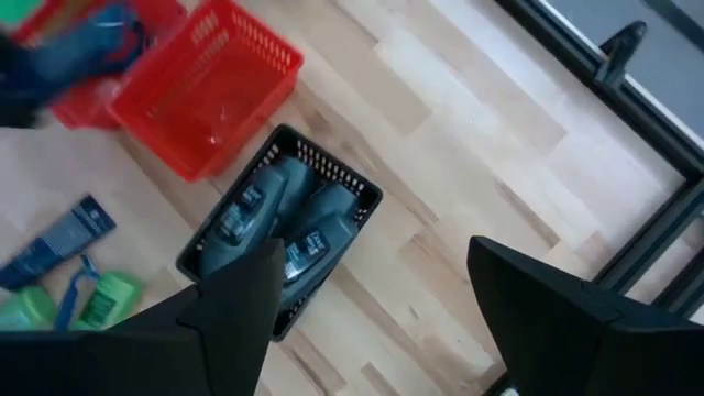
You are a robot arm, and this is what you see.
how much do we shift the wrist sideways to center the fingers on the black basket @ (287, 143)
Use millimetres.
Left: 68 mm
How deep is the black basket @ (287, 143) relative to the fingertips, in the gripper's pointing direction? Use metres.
0.230 m
